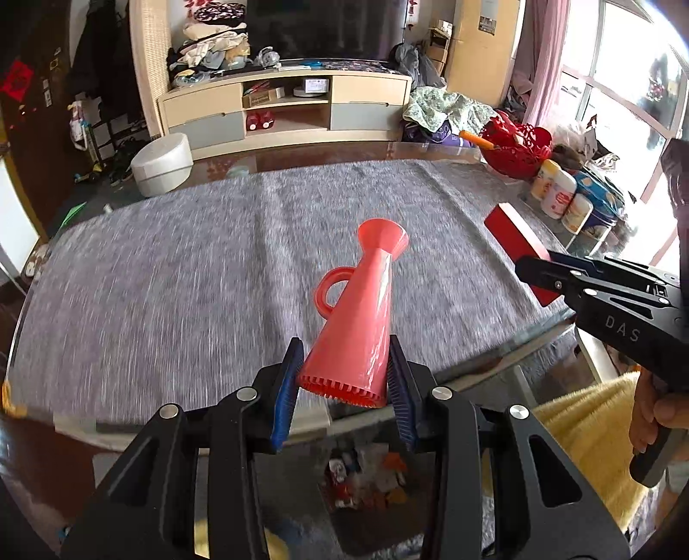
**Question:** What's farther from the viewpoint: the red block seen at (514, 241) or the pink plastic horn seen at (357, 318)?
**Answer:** The red block

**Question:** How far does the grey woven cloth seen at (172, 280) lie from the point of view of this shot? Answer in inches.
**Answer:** 10.8 inches

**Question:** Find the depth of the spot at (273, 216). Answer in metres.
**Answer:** 0.355 metres

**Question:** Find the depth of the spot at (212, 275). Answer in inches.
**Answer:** 11.2 inches

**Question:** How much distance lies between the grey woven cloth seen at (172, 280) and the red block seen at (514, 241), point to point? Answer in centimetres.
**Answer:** 35.1 centimetres

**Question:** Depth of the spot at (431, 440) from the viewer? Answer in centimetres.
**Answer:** 6.1 centimetres

